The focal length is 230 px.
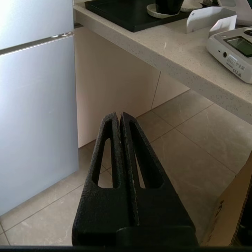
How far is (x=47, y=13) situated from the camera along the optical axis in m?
0.632

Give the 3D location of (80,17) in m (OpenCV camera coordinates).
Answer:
(-0.149, -0.353, 0.731)

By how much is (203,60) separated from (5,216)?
1085mm

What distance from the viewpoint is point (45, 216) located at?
1.072 meters

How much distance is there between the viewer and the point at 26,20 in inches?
23.67

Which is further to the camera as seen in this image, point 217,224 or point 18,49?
point 217,224

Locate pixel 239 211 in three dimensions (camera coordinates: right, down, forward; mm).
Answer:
(387, 294, 835)

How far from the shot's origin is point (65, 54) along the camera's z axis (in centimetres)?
75.7

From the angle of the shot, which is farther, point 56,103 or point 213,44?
point 56,103

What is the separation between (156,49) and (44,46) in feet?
1.133

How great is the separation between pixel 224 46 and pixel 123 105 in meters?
0.814

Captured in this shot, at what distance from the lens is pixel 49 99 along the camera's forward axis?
2.686 feet

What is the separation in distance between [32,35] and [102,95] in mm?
530

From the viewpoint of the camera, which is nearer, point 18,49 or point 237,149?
point 18,49

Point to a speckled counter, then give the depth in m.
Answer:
(190, 73), 0.529 m

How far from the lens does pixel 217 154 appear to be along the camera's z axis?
1.452 metres

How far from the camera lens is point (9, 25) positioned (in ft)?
1.896

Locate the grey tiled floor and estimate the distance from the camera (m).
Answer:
[190, 139], 1.520 m

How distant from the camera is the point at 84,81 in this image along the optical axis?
99.6 centimetres
